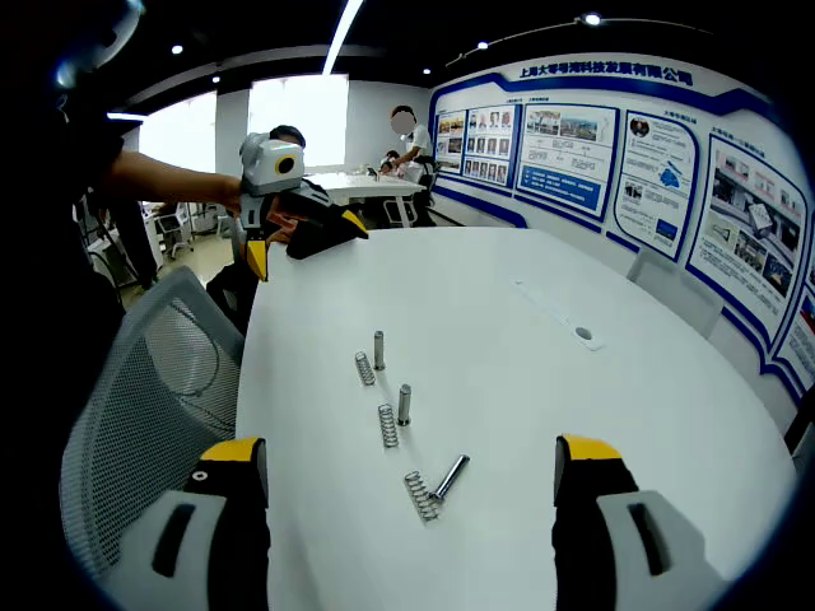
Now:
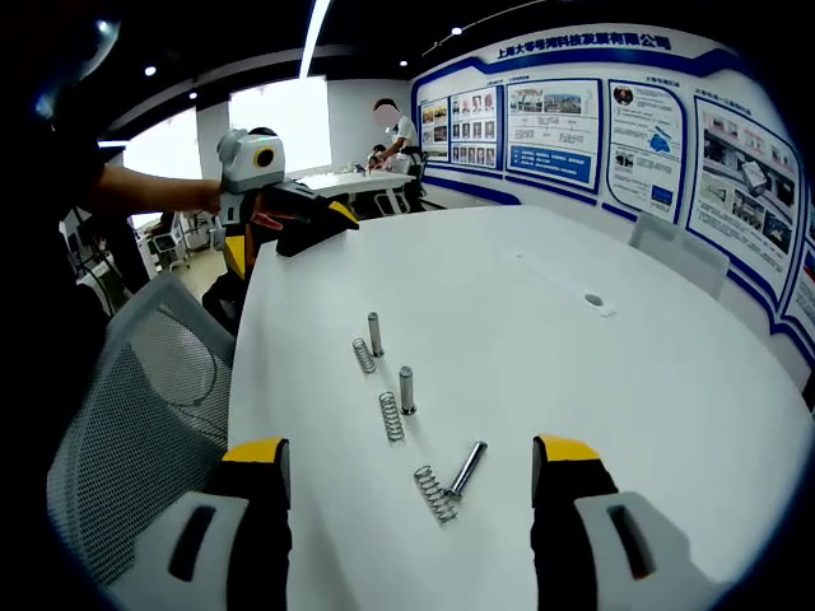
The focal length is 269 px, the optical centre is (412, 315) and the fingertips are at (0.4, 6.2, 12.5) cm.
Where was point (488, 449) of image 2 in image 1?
[470, 461]
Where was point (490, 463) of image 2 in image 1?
[471, 474]
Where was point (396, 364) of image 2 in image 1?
[395, 378]
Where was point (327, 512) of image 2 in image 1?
[322, 511]
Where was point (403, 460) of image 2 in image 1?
[395, 465]
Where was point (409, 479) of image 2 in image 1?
[400, 482]
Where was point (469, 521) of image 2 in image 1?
[449, 522]
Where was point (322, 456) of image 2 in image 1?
[323, 456]
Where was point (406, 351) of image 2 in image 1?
[406, 364]
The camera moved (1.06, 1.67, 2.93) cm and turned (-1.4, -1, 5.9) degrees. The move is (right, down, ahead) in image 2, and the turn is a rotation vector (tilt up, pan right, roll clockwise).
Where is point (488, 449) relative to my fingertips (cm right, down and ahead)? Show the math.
Match in image 1: (470, 461)
Lens distortion: too large to triangulate
Depth ≈ 21.6 cm
Right of the camera ≈ 7.0 cm
Down from the camera ≈ 12.2 cm
Offset = (right, down, depth) - fingertips = (7.0, 12.2, 21.6) - (0.4, 6.2, 12.5) = (6.6, 6.0, 9.1) cm
Between the fingers? no
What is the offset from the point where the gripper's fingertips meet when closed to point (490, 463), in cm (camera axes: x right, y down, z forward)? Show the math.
Match in image 1: (471, 474)
Lens distortion: too large to triangulate
Depth ≈ 20.3 cm
Right of the camera ≈ 6.9 cm
Down from the camera ≈ 13.0 cm
Offset = (right, down, depth) - fingertips = (6.9, 13.0, 20.3) - (0.4, 6.2, 12.5) = (6.5, 6.8, 7.8) cm
Between the fingers? no
